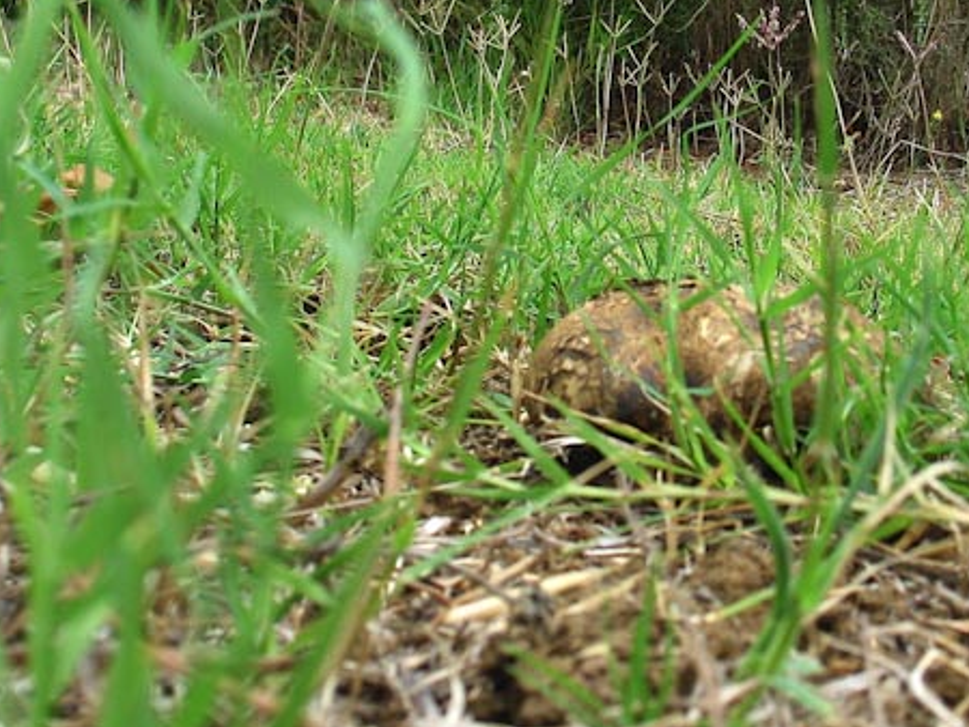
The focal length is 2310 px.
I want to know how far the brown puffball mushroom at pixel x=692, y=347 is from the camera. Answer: 656mm
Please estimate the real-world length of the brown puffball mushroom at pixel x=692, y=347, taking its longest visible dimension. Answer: 100mm
